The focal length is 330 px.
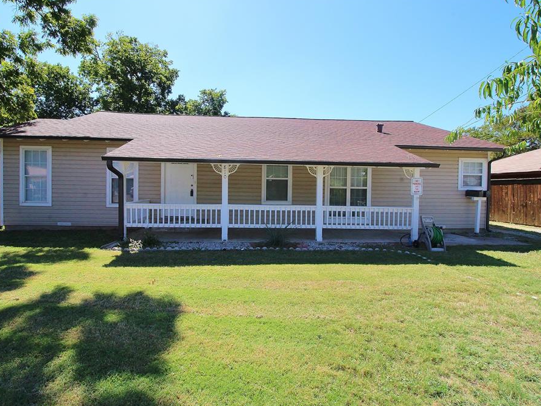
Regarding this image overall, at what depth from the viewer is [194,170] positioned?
11.1 meters

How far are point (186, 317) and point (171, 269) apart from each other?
7.82 feet

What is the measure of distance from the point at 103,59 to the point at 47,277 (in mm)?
28768

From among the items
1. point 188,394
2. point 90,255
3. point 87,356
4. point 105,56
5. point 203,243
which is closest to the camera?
point 188,394

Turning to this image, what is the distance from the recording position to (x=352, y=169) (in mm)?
11352

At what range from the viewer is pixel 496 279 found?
6064mm

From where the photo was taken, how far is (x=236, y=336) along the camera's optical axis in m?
3.56

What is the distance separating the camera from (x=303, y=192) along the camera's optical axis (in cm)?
1156

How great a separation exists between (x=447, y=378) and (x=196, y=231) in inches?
352

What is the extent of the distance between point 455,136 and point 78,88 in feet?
103

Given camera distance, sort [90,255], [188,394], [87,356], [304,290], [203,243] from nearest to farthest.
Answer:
1. [188,394]
2. [87,356]
3. [304,290]
4. [90,255]
5. [203,243]

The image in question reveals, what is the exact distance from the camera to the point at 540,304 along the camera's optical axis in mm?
4822

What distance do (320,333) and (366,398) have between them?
1.09m

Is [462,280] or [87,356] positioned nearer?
[87,356]

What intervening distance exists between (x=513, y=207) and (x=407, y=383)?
16.2 meters

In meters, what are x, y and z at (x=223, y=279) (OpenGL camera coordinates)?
(-0.84, -1.34, -5.67)

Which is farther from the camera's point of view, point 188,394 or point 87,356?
point 87,356

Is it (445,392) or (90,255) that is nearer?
(445,392)

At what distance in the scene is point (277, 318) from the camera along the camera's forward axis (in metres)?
4.11

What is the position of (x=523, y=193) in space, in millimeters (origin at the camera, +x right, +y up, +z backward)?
(11262, 413, -15046)

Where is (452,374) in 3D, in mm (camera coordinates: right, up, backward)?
(1636, -1547, -3022)

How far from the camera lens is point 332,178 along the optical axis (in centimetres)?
1137

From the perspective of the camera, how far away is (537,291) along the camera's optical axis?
5433 mm
